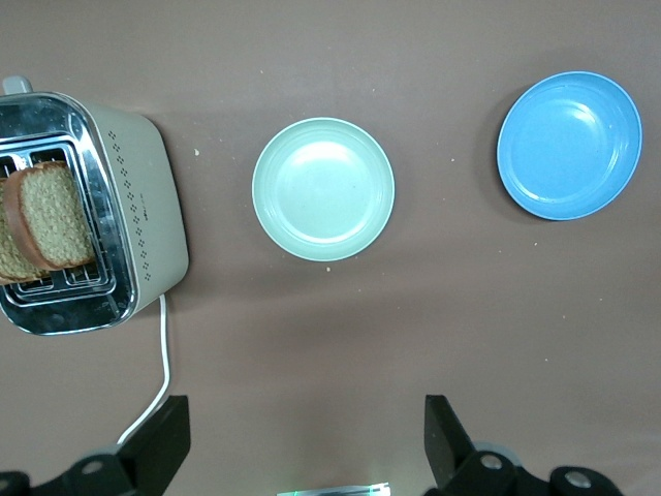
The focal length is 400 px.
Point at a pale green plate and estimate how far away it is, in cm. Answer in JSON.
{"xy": [322, 188], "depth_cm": 57.3}
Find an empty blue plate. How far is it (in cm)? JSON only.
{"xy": [568, 145], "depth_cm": 55.8}
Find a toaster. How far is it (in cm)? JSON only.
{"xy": [146, 207], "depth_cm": 46.9}
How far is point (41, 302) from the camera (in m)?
0.428
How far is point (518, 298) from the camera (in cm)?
61.4
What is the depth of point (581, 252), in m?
0.597
